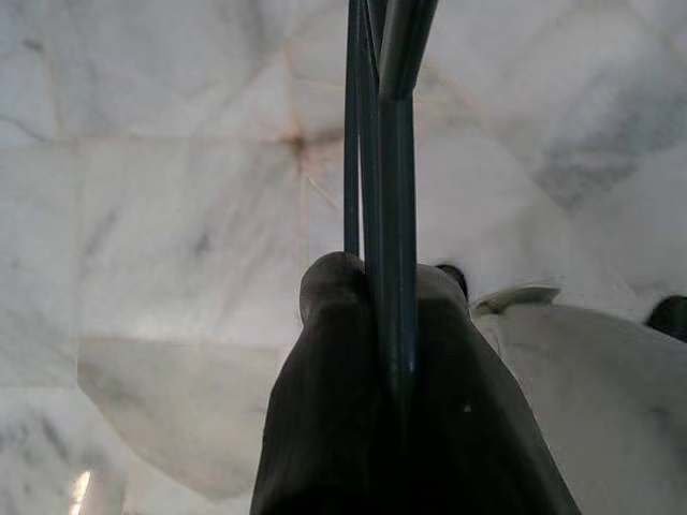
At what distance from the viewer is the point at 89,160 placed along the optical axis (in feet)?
2.244

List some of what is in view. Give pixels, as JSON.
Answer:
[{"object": "dark hanger", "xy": [381, 161]}]

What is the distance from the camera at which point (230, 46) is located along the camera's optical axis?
641 millimetres

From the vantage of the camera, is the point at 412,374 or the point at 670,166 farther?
the point at 670,166

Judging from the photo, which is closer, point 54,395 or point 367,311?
point 367,311

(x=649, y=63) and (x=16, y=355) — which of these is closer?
(x=649, y=63)

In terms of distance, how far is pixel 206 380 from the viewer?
26.13 inches

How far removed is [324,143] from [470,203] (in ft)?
0.739

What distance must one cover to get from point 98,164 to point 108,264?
0.160m

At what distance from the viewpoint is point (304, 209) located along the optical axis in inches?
24.95

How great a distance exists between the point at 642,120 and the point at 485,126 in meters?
0.210

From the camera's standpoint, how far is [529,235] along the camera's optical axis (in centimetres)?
60.4

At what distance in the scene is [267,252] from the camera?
2.108 feet

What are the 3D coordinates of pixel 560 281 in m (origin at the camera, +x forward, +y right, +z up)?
(0.602, 0.297, -0.034)

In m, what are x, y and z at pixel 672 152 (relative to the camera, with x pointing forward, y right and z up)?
(0.589, 0.444, 0.143)

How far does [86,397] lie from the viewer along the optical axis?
0.687 meters

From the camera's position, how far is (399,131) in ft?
0.201

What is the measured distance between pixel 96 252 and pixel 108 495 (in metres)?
0.388
